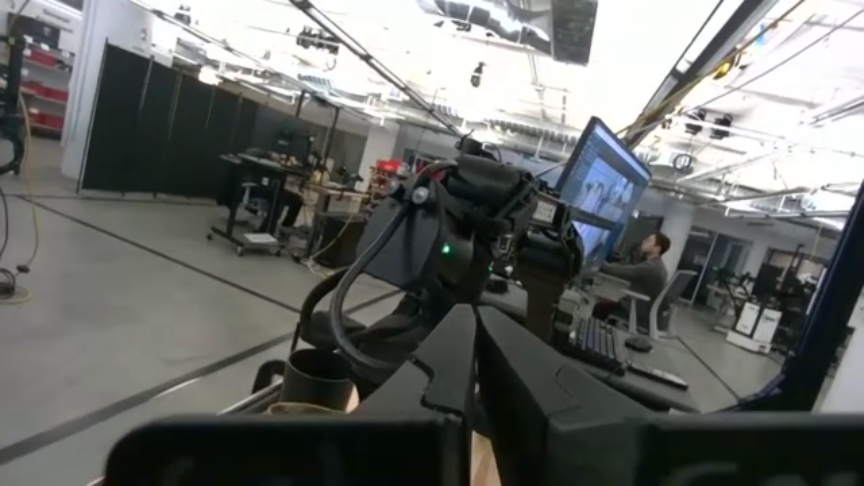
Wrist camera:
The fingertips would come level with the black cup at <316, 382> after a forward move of 10.2 inches.
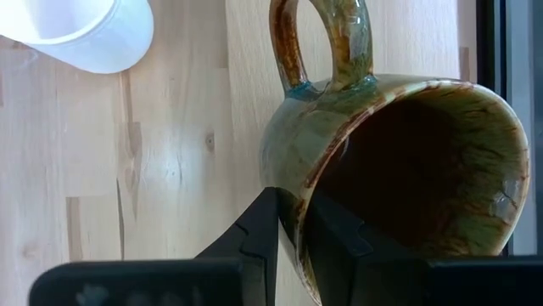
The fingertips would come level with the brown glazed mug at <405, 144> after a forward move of 1.5 inches.
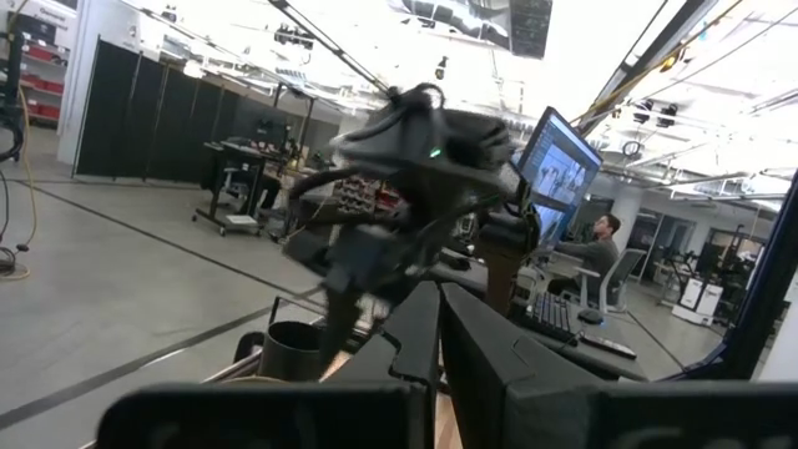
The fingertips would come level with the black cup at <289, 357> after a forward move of 10.2 inches.
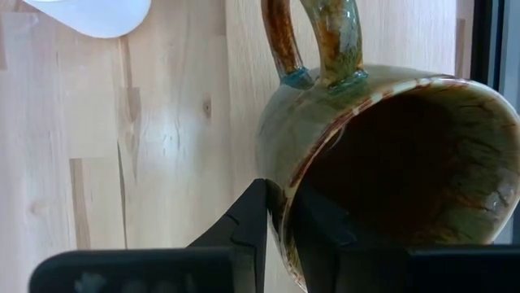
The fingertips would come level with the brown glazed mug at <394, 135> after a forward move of 1.5 inches.
